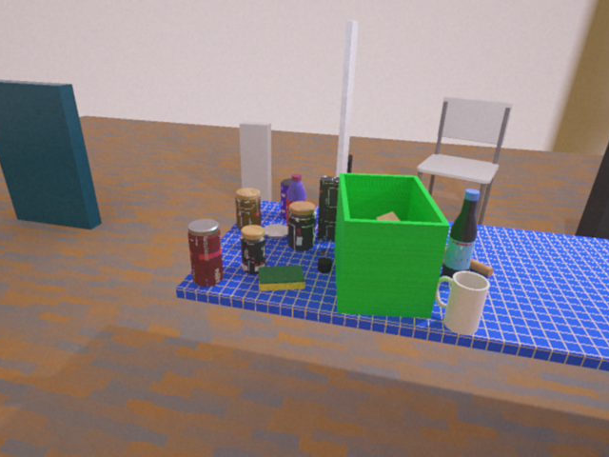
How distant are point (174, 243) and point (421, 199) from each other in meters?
1.895

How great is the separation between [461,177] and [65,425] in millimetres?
2261

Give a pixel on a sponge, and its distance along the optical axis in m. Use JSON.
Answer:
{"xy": [281, 278], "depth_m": 0.930}

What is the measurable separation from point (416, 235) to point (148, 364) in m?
1.269

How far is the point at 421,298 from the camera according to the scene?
32.82 inches

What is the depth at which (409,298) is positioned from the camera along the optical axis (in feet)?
2.739

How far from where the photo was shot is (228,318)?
6.039 ft

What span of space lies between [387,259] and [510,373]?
1.147 metres

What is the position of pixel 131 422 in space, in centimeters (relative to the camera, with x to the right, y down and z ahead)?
(-58.2, 65.2, 133.6)

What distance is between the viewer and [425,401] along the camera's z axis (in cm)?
145.3

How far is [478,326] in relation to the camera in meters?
0.817

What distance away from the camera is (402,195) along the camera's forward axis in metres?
1.043

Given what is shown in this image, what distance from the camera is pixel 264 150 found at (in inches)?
113.76

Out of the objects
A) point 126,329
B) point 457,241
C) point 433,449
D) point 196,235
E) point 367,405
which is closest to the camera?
point 196,235

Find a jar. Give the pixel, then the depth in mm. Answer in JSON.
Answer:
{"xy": [247, 208], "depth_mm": 1165}

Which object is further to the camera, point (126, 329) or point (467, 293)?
point (126, 329)

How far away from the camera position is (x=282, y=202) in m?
1.273

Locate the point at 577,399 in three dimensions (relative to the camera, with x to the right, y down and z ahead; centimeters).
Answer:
(101.1, 63.3, 148.2)
